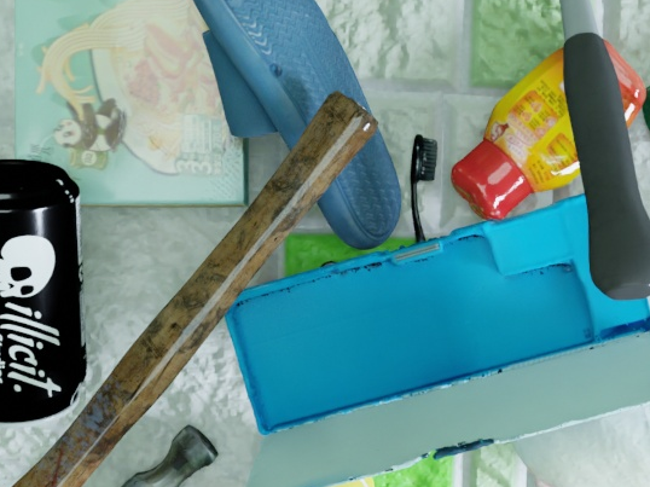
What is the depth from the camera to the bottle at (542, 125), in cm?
72.2
